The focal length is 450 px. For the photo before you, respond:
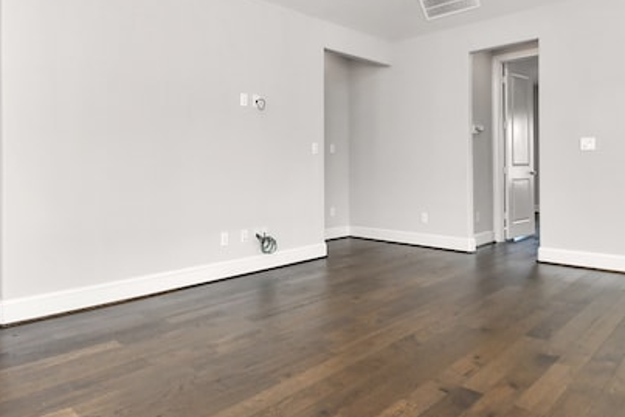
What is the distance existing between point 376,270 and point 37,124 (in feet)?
10.7

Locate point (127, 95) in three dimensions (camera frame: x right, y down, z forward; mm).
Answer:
(-1473, -906, 3467)

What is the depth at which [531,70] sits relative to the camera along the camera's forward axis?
6830 mm

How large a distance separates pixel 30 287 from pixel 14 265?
0.19m

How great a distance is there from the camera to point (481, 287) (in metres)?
4.05

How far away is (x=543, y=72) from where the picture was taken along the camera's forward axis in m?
4.91

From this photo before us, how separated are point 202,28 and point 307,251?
102 inches

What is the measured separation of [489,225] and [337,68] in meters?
3.00

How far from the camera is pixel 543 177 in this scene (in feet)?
16.6

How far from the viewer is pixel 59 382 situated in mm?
2283

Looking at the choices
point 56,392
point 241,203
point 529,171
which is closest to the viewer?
point 56,392

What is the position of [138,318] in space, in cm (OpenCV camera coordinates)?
(-121, 75, 319)

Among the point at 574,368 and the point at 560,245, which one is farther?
the point at 560,245

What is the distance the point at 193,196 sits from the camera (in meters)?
3.99

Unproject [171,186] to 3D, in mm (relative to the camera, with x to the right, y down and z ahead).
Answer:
(-1214, -196, 3823)

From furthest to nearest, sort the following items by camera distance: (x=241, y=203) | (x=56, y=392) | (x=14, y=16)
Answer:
(x=241, y=203) > (x=14, y=16) > (x=56, y=392)

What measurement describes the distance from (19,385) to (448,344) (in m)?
2.30

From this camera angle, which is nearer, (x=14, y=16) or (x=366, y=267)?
(x=14, y=16)

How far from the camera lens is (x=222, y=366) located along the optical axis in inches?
97.8

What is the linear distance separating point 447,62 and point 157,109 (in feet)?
12.1

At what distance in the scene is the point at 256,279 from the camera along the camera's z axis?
4304 mm

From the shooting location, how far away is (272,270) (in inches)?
184

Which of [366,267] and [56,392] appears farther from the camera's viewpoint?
[366,267]
